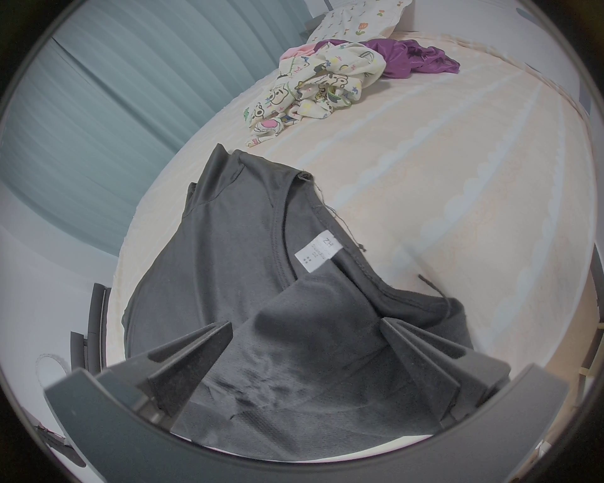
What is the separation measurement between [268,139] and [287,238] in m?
0.211

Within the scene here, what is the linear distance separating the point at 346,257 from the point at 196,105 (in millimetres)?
1586

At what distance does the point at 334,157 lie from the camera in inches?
6.68

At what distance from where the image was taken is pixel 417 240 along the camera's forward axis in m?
0.103

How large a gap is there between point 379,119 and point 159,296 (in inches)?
16.79

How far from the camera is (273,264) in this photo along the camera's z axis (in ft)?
0.469

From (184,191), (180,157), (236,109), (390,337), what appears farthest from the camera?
(180,157)

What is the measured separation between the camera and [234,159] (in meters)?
0.254

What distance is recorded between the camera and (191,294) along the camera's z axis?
174 millimetres

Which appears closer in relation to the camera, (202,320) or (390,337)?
(390,337)

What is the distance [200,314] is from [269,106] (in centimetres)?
31.7

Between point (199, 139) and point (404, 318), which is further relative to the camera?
point (199, 139)

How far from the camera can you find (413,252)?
0.101m

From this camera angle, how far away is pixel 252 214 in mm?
182

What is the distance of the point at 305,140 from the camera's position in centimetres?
20.5

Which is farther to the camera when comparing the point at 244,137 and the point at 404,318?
the point at 244,137

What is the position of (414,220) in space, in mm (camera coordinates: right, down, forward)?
(86, -17, 109)

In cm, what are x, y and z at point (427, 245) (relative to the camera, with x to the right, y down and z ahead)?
(8.9, 0.2, 9.8)

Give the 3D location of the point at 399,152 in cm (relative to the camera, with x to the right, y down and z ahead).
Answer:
(9.8, -9.0, 13.7)

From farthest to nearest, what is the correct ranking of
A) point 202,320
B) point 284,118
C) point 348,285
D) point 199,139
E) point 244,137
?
point 199,139
point 244,137
point 284,118
point 202,320
point 348,285

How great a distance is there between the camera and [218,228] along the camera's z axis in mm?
203

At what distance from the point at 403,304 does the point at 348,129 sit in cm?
20.5

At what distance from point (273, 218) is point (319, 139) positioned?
127 mm
